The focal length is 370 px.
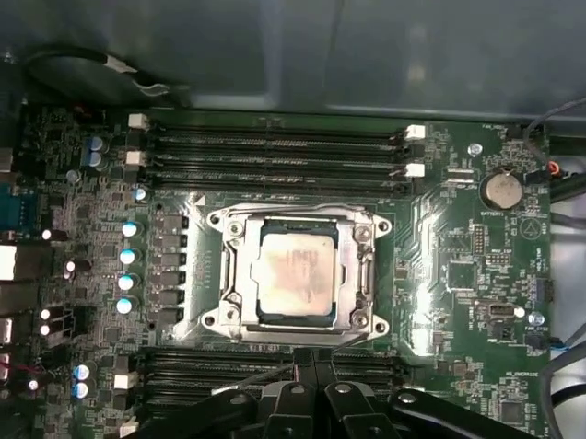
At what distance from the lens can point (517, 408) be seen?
0.198 meters

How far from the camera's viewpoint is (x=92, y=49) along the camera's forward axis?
0.156 metres

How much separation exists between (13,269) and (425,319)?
212 millimetres

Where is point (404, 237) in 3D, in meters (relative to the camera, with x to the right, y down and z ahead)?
(0.063, 0.010, 0.205)

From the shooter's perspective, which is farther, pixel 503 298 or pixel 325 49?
pixel 503 298

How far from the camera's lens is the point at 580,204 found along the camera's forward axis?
0.224 meters

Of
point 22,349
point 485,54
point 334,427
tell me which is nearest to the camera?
point 334,427

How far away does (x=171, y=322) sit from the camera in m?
0.195

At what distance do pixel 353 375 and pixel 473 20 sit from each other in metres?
0.169

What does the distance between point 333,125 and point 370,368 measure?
0.135 meters

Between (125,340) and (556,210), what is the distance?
26.5cm

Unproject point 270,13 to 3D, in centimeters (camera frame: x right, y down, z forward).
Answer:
(-0.8, -7.2, 12.7)

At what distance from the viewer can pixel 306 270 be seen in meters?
0.195

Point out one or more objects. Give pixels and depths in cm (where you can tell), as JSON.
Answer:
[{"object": "thin metal lever wire", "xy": [349, 343]}, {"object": "cpu cover", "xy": [240, 276], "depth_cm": 19.6}, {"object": "coin battery", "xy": [502, 190], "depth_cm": 20.1}, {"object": "green motherboard", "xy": [459, 266], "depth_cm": 20.4}]

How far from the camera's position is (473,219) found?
0.206 m

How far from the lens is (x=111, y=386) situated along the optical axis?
0.196 metres

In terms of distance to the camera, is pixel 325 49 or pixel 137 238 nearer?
pixel 325 49

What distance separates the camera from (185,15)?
13.2 centimetres
